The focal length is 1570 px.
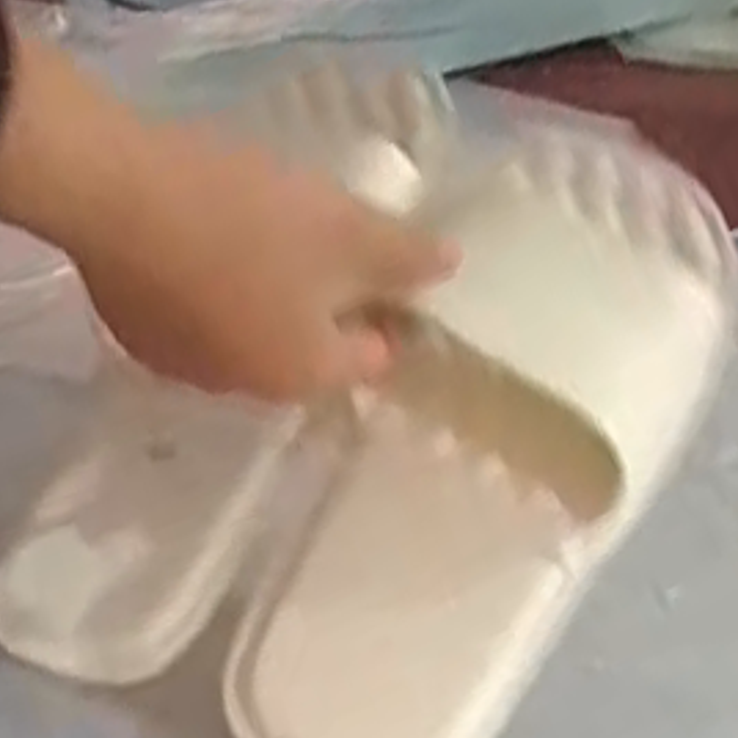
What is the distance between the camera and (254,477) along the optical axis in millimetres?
482

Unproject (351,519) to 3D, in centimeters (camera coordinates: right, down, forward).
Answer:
(-0.5, 4.5, 46.8)

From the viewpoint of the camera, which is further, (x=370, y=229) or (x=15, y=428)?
(x=15, y=428)

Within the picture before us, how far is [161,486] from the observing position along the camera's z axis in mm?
483

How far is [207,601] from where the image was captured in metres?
0.462

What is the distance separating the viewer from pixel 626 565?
548 mm

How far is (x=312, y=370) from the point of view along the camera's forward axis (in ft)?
1.443

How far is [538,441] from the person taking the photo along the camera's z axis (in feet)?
1.526

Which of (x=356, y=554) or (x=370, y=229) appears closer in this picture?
(x=370, y=229)

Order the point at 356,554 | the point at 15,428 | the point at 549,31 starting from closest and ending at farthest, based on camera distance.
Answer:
the point at 356,554 → the point at 15,428 → the point at 549,31

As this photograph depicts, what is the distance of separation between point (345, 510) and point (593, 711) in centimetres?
10.2

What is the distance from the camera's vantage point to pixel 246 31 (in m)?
0.774

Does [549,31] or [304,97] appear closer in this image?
[304,97]

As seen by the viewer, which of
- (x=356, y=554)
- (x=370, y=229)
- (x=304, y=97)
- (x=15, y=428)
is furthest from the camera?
(x=15, y=428)

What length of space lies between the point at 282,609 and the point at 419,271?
10.7 centimetres

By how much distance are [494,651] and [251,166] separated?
165 millimetres

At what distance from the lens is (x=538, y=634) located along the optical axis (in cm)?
45.4

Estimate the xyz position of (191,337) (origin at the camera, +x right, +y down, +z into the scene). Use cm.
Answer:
(-4.8, -0.8, 42.1)

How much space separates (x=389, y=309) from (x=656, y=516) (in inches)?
6.67

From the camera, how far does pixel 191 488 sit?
1.584 ft

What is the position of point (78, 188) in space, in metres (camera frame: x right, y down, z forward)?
(-0.067, -0.042, 0.361)

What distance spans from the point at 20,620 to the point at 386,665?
11.3 cm

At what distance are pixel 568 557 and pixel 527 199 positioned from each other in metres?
0.122
